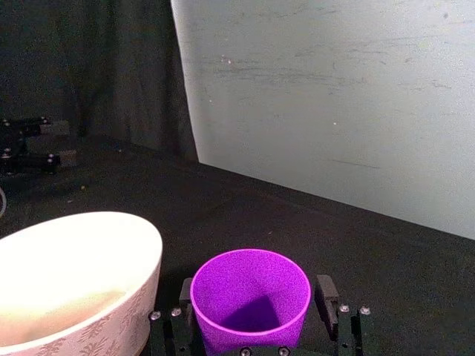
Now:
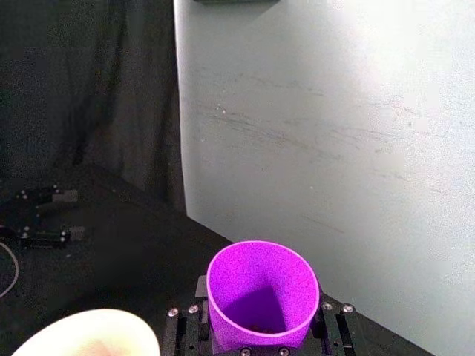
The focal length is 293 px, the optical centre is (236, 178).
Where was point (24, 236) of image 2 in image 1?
[5, 156]
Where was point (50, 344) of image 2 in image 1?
[25, 249]
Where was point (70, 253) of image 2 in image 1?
[72, 198]
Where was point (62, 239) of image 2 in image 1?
[50, 160]
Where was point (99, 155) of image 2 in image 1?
[104, 126]
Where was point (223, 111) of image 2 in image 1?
[229, 62]
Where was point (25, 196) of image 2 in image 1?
[7, 124]
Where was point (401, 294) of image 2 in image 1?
[455, 228]
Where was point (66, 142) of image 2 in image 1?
[68, 114]
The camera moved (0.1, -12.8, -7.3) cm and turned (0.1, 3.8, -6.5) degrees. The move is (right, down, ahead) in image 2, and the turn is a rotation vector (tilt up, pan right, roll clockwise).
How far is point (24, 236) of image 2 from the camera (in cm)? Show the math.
Match in image 1: (5, 156)
Lens distortion: small
Without the rotation = (5, 156) rotated by (-0.1, -3.8, 6.5) degrees = (-24, 127)
Shift in y = 127 - 236 = -109 px
Pixels from centre = 127 - 178 = -51 px
Depth = (focal length * move down - pixels from centre * move ahead) / shift = (293 * (-12.8) - (-51) * (-7.3)) / (-109) = (-3750.4 - 372.3) / (-109) = -4122.7 / (-109) = 37.8 cm
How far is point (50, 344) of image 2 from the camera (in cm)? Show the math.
Match in image 1: (25, 249)
Lens distortion: small
Without the rotation = (25, 249) rotated by (-0.1, -3.8, 6.5) degrees = (-13, 227)
Shift in y = 227 - 344 = -117 px
Pixels from centre = 227 - 178 = 49 px
Depth = (focal length * move down - pixels from centre * move ahead) / shift = (293 * (-12.8) - 49 * (-7.3)) / (-117) = (-3750.4 - (-357.7)) / (-117) = -3392.7 / (-117) = 29.0 cm
